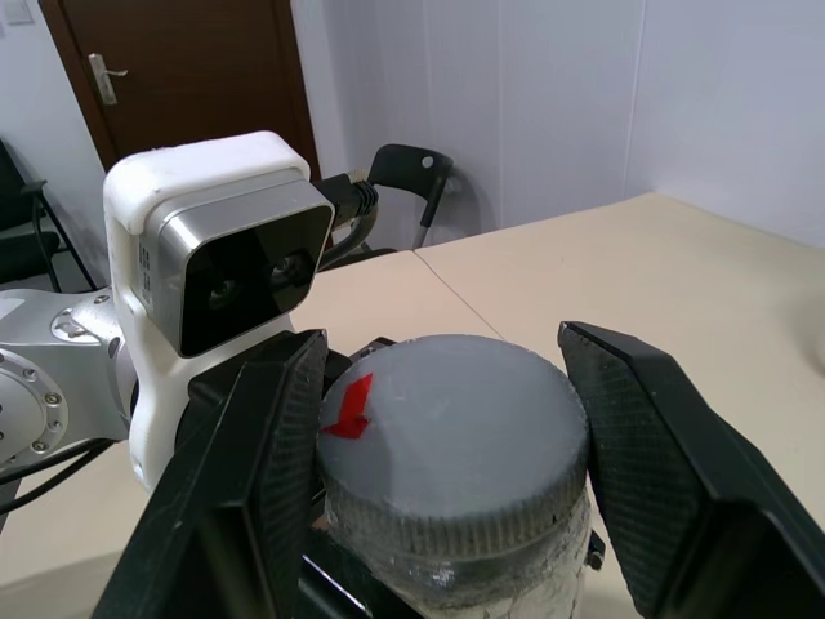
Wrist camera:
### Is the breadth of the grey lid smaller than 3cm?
No.

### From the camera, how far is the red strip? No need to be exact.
Around 9cm.

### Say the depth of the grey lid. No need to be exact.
Around 8cm.

